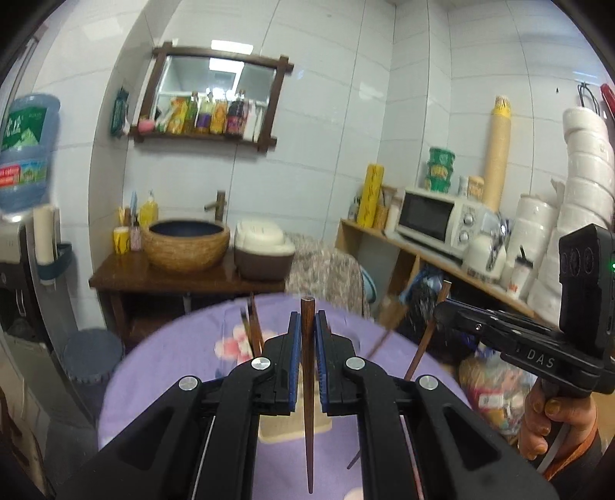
Estimate the extra distance from the camera to the spot at pixel (199, 145) compared with the spot at pixel (188, 240). (Unit: centimeters)
=> 24.3 cm
Estimate the extra distance from the camera to the spot at pixel (328, 148) compared with the spot at pixel (209, 414). (Unit: centimeters)
=> 119.3 cm
From where this photo was taken, how far away is the spot at pixel (400, 267)? (Unit: centimeters)
=> 122.1 cm
Distance of the spot at pixel (476, 248) from the lens? (Unit: centimeters)
=> 68.0 cm
Camera distance of the spot at pixel (227, 172)? (Unit: centimeters)
=> 108.1 cm
Please estimate how far the spot at pixel (400, 267) lies from the spot at pixel (227, 172). (Unit: centimeters)
=> 103.5 cm
